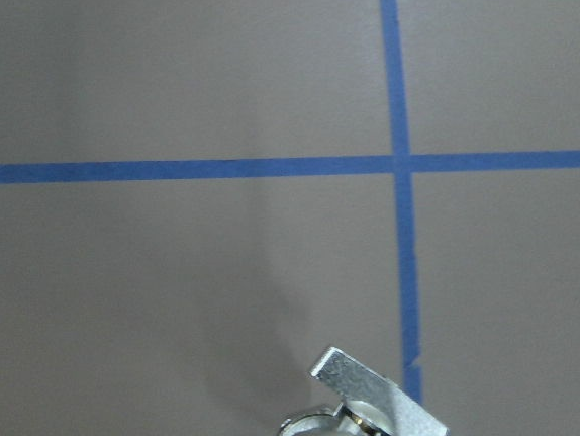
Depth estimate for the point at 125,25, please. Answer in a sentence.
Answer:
The range from the camera to the point at 125,25 is 26.0 centimeters.
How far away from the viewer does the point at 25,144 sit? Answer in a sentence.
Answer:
The distance between the lens and the point at 25,144 is 25.0 centimeters.
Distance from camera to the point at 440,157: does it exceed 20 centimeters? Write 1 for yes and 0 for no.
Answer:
1
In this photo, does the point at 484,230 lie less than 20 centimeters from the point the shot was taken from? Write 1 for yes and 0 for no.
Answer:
0
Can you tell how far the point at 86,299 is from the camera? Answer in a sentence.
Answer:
The point at 86,299 appears at a camera distance of 24.4 centimeters.
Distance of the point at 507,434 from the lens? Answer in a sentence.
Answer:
From where the picture was taken, the point at 507,434 is about 25.0 centimeters away.
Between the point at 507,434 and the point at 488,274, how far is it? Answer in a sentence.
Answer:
The distance separating the point at 488,274 and the point at 507,434 is roughly 8.4 centimeters.
